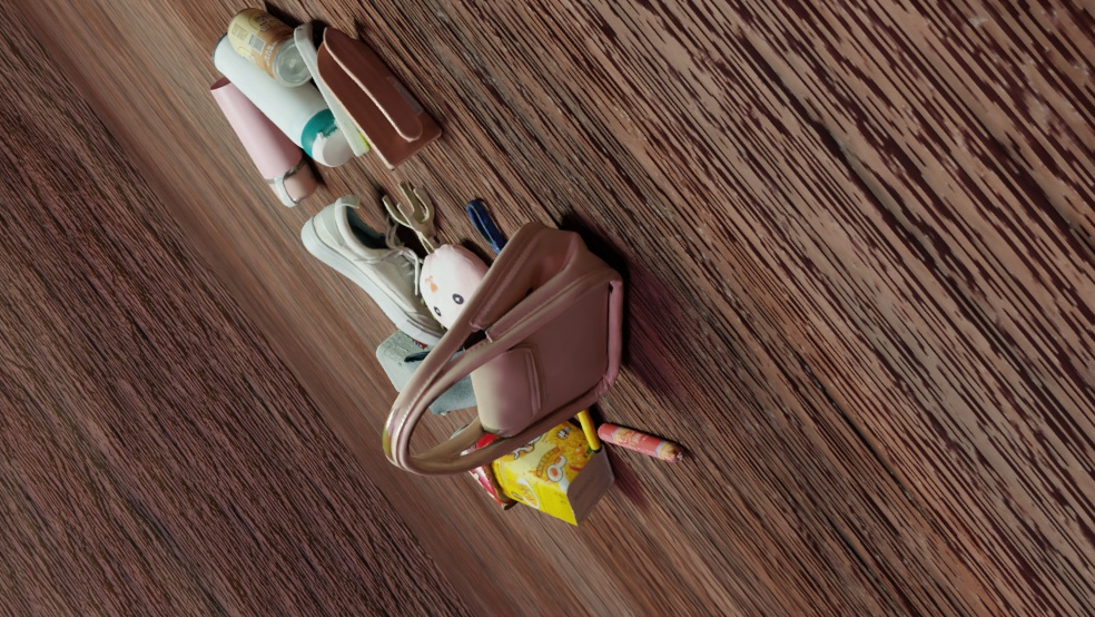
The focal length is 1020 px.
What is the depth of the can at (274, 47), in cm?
114.7
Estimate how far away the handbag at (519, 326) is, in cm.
87.2
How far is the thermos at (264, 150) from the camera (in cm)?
140.7
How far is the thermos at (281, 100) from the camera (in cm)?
121.4
